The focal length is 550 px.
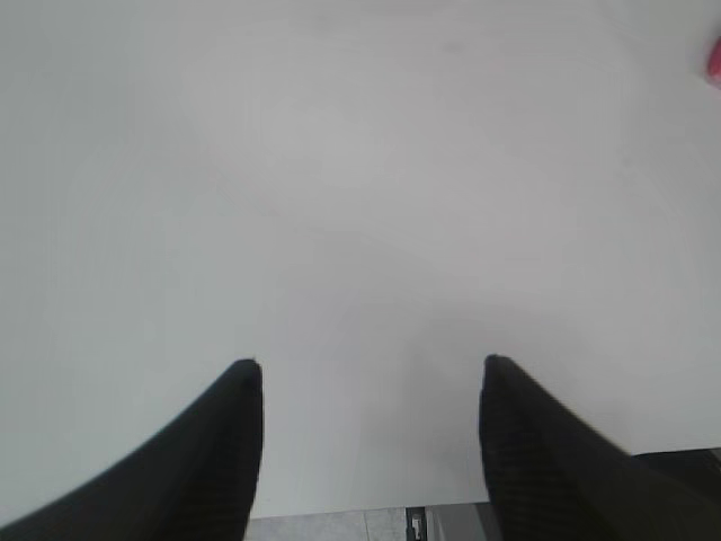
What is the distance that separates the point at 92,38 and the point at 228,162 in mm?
112

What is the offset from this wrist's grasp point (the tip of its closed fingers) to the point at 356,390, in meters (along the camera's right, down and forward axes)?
(-0.005, 0.058, 0.240)

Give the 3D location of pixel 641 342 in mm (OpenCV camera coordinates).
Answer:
(174, 56, 347)

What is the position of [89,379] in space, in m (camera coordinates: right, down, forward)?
(-0.180, 0.084, 0.370)

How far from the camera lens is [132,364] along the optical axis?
0.367m

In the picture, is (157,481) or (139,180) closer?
(157,481)

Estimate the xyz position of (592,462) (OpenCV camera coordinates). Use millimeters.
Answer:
(32, 29, 78)

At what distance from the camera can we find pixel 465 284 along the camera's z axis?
0.349m

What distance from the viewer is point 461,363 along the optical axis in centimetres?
35.5

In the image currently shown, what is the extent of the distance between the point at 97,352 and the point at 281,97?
0.205 metres

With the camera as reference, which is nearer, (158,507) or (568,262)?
(158,507)

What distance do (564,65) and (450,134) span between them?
3.06 inches

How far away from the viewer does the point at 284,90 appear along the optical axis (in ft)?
1.124

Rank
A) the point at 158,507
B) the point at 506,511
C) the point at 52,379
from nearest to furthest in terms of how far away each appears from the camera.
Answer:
the point at 158,507, the point at 506,511, the point at 52,379

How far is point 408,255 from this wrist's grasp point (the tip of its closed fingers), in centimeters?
23.2

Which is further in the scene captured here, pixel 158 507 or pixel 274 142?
pixel 274 142

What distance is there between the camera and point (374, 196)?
13.64 inches

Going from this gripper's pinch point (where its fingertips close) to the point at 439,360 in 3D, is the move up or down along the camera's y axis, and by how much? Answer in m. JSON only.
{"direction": "down", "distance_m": 0.037}

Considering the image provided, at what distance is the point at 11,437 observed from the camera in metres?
0.378

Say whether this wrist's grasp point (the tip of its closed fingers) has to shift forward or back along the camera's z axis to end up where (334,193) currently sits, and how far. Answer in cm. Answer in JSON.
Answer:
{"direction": "forward", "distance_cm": 22.7}

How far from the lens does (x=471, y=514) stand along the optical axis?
0.752 metres

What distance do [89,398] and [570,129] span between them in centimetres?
35.3

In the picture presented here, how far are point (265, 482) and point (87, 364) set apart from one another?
141 millimetres

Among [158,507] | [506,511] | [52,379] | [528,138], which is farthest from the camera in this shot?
[52,379]

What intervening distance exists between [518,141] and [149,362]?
0.275 meters

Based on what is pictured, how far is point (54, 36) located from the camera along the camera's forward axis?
1.140 feet

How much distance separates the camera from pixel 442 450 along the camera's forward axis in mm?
362
